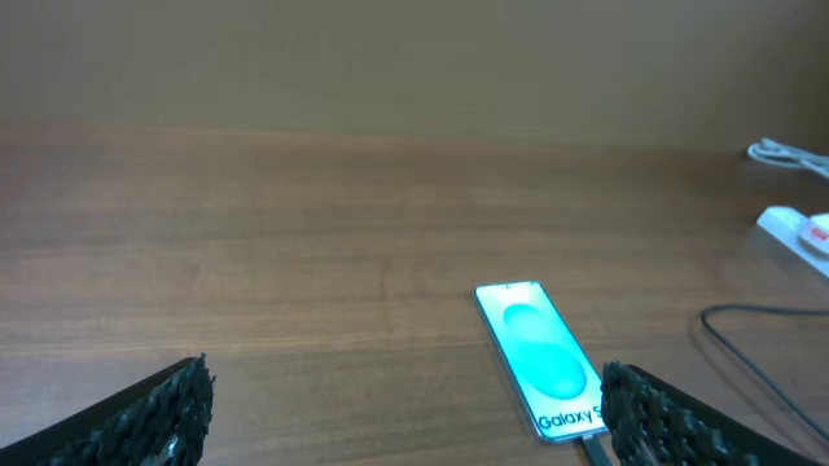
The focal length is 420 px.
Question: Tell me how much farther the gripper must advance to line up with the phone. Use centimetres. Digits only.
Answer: 17

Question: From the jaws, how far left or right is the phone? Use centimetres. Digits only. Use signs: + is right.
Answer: 11

